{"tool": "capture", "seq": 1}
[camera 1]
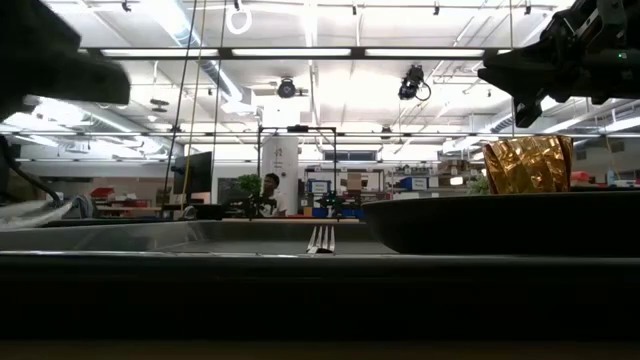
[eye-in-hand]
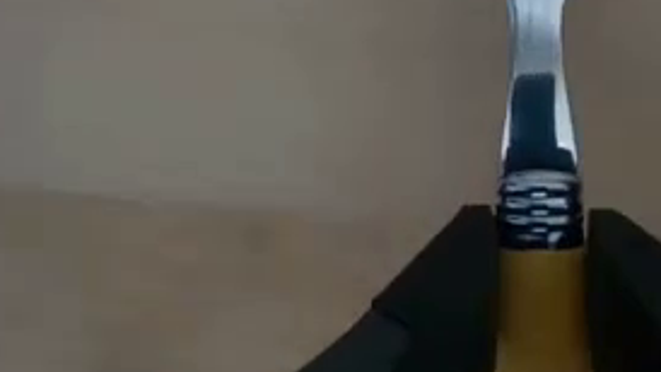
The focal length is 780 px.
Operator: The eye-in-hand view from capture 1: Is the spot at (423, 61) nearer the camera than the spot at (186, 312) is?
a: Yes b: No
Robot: a: Yes
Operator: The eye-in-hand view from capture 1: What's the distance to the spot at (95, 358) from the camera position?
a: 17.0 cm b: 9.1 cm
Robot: a: 17.0 cm
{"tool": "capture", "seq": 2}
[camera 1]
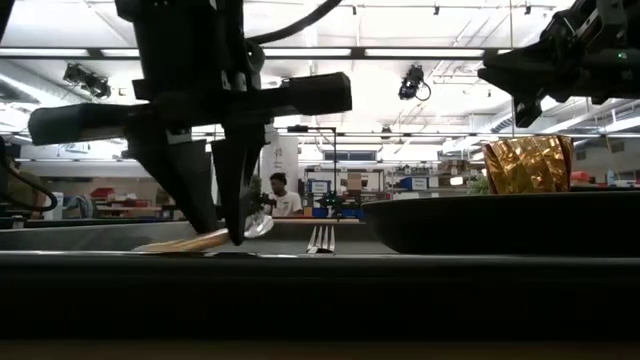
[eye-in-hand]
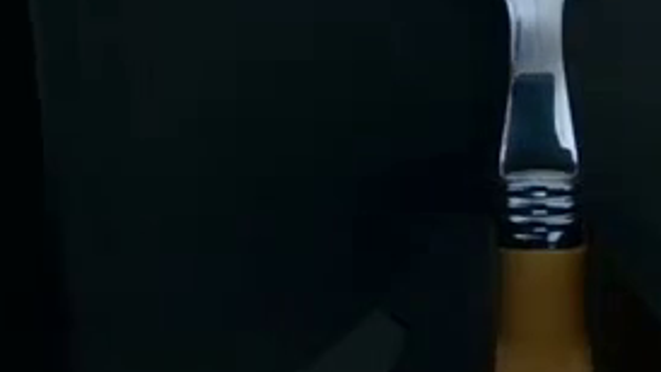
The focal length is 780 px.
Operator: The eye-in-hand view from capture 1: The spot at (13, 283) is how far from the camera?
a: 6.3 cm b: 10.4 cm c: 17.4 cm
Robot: c: 17.4 cm
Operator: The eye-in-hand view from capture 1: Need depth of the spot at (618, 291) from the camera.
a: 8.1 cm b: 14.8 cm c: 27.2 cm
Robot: a: 8.1 cm
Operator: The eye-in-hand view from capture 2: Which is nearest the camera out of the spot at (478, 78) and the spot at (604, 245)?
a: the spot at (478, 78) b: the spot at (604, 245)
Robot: b: the spot at (604, 245)
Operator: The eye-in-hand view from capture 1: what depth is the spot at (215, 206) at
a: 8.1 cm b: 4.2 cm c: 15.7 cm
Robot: c: 15.7 cm
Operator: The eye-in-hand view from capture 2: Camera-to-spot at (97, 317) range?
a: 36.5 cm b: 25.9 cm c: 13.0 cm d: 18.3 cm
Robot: c: 13.0 cm
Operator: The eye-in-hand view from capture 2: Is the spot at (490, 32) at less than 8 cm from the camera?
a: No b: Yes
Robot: a: No
